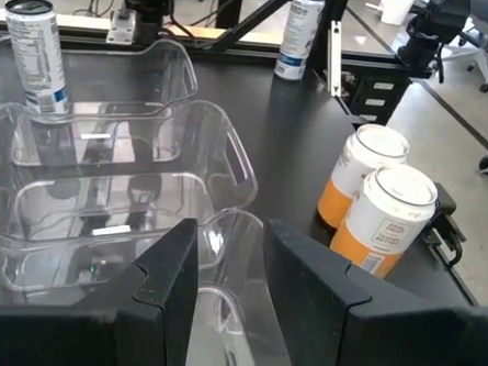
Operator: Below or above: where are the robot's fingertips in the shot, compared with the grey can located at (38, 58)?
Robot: The robot's fingertips appear below the grey can located at (38, 58) in the shot.
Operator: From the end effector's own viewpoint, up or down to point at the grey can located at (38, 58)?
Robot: Shift up, then it points at the grey can located at (38, 58).
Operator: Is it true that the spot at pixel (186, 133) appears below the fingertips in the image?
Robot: No.
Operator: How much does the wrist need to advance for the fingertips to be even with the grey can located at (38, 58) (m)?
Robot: Roughly 0.361 m ahead of the tips.
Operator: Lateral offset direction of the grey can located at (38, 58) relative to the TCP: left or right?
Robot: It's left for the grey can located at (38, 58).
